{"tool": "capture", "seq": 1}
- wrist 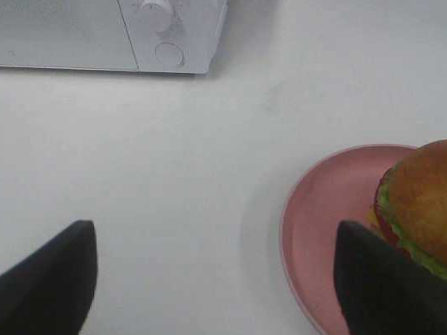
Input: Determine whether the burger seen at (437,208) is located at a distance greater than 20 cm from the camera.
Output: Yes
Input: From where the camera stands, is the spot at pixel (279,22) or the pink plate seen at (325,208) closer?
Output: The pink plate seen at (325,208)
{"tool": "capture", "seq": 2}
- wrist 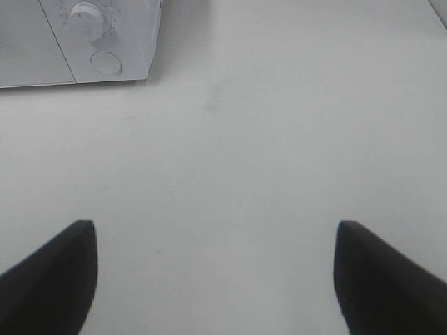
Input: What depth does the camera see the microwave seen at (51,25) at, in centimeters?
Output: Approx. 45.1 cm
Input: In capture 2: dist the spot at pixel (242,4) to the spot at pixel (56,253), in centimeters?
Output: Approx. 60.9 cm
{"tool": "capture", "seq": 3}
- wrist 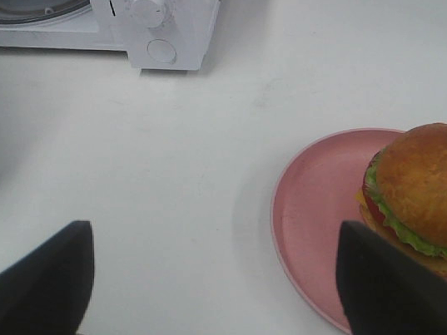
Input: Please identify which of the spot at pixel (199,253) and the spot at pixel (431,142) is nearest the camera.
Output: The spot at pixel (431,142)
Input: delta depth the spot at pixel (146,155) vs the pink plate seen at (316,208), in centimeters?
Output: Approx. 7.1 cm
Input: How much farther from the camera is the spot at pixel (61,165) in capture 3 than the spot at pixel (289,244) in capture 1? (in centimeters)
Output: 8.6 cm
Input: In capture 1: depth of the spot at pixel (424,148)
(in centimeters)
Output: Approx. 33.2 cm
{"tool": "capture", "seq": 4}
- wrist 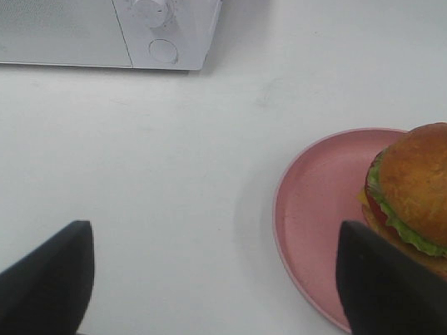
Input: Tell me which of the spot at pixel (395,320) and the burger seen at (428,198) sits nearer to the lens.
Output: The spot at pixel (395,320)
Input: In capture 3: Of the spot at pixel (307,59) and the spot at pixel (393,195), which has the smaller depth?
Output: The spot at pixel (393,195)
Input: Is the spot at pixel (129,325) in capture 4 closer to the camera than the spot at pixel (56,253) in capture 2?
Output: No
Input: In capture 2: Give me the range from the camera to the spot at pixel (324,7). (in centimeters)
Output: Approx. 61.3 cm
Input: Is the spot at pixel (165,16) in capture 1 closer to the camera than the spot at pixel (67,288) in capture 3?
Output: No
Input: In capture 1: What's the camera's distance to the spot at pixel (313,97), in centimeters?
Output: Approx. 50.2 cm
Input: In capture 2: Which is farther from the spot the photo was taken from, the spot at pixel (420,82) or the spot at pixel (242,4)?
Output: The spot at pixel (242,4)
